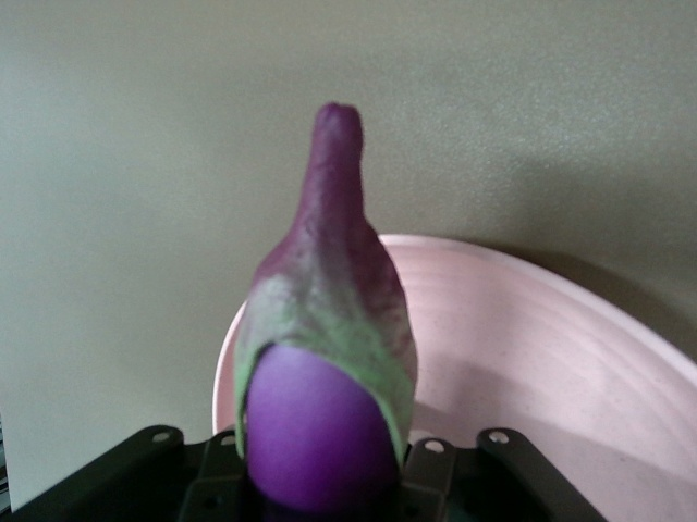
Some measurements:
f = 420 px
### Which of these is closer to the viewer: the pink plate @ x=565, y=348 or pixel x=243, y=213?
the pink plate @ x=565, y=348

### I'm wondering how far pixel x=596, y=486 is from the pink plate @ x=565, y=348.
About 0.042 metres apart.

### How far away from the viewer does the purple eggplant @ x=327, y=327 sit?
Looks like 0.080 metres.

